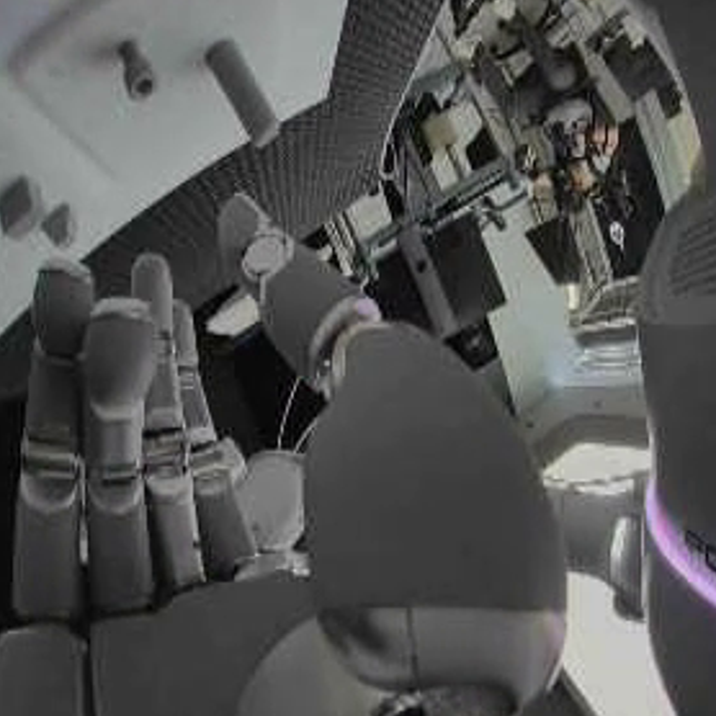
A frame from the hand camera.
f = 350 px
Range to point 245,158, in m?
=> 0.264
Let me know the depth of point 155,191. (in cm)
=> 21.2
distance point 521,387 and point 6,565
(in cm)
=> 403.5
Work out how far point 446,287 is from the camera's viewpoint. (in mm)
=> 1279
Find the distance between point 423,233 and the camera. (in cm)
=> 128.9
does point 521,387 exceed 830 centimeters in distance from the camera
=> No.
